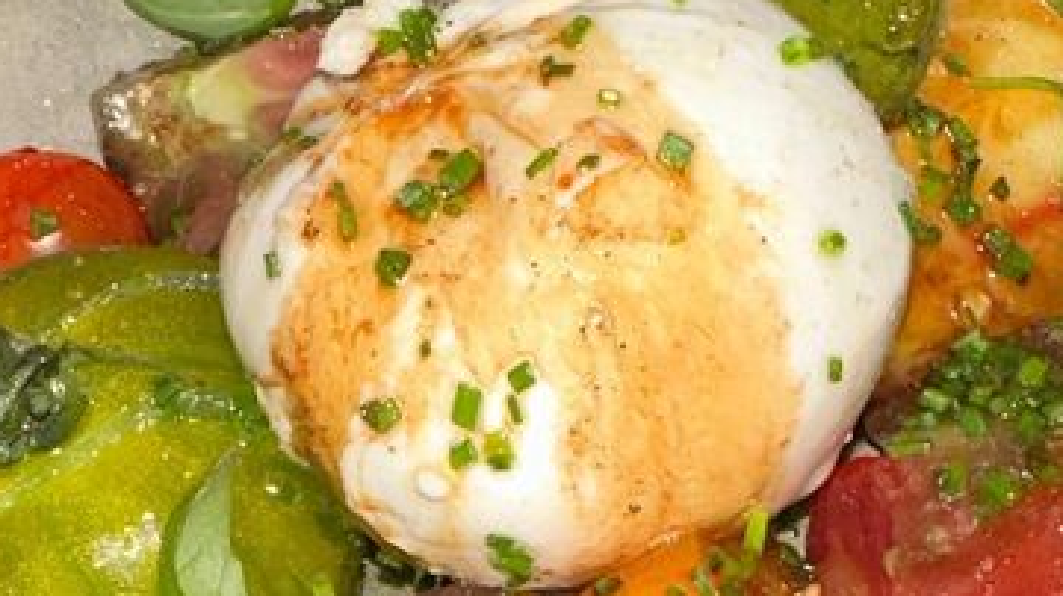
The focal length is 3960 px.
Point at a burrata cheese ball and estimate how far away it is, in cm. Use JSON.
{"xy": [571, 267], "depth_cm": 45.4}
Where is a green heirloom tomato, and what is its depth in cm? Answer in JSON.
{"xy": [63, 514], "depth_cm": 47.0}
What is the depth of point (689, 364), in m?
0.456
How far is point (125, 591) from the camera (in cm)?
46.9
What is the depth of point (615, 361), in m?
0.454
